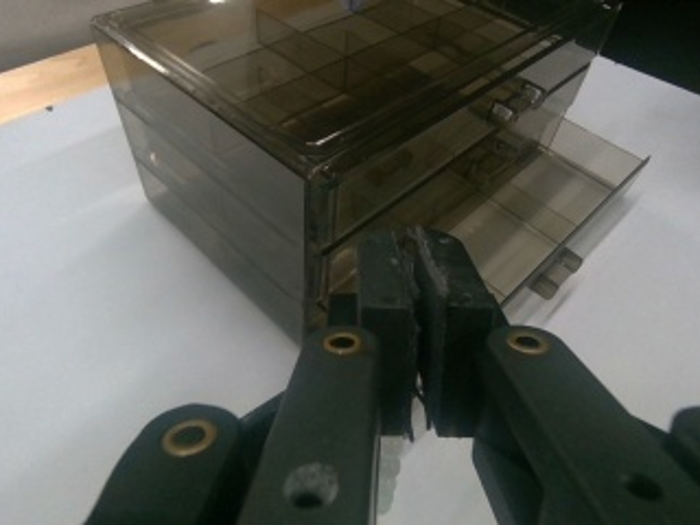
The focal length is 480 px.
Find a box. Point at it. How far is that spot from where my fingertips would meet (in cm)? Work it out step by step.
Where the fingertips would meet: at (399, 271), depth ≈ 11.2 cm
Box: at (438, 108), depth ≈ 17.5 cm
Forward = object depth - fingertip depth = 17.5 - 11.2 = 6.3 cm
Right of the fingertips ≈ 2.0 cm
Down from the fingertips ≈ -5.9 cm
Distance = √(forward² + right² + down²) = √(6.3² + 2.0² + (-5.9)²) = 8.9 cm
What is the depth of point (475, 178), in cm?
24.0
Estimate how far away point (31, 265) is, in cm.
23.8
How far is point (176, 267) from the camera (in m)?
0.24
